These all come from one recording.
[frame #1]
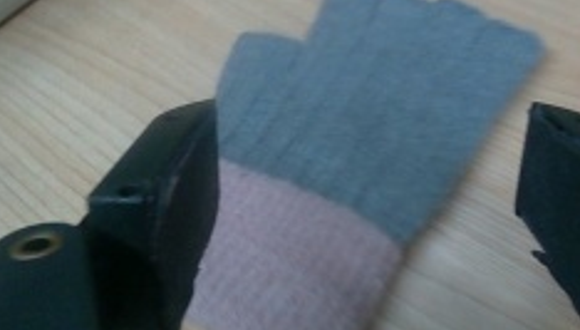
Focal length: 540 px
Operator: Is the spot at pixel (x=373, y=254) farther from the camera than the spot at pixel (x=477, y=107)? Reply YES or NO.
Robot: NO
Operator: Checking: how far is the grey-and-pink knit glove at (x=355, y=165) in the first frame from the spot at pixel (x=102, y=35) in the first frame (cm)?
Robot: 14.5
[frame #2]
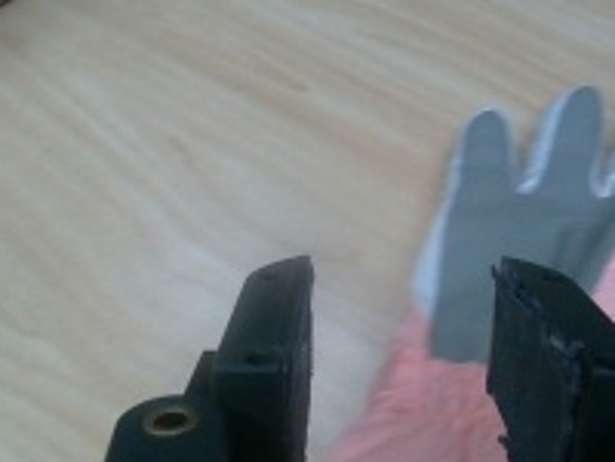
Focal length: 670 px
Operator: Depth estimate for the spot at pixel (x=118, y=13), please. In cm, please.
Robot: 34.3
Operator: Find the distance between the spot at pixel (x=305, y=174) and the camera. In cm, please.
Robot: 27.3
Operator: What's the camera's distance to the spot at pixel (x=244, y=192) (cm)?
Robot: 26.8
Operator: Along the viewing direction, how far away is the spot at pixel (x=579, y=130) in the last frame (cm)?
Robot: 24.8
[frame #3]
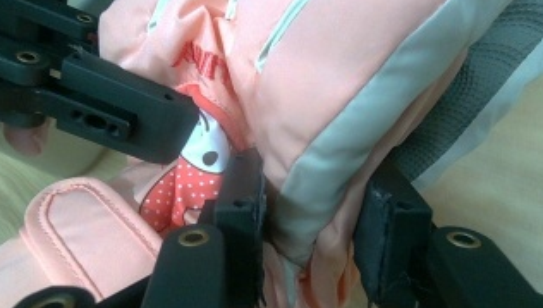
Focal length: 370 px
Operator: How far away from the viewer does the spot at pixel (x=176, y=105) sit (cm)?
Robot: 9.1
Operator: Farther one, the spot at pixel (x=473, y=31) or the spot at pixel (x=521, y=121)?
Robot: spot at pixel (x=521, y=121)
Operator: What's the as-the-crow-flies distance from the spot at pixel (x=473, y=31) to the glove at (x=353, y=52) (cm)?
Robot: 2.2
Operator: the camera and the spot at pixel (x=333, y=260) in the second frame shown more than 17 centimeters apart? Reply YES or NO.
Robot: YES
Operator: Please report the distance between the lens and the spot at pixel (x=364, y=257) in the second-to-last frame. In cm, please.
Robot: 24.7
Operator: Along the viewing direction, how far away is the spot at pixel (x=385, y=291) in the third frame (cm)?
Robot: 7.6
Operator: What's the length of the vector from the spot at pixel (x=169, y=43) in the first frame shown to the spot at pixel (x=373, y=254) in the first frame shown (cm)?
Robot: 14.0
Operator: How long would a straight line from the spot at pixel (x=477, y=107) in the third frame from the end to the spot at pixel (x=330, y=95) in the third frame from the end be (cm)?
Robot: 5.2
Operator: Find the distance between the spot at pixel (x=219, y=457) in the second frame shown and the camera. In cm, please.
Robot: 6.4
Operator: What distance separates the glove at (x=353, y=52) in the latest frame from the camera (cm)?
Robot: 6.9
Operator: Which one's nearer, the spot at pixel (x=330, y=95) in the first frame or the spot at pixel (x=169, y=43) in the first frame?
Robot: spot at pixel (x=330, y=95) in the first frame
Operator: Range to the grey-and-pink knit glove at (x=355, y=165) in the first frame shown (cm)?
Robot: 17.9
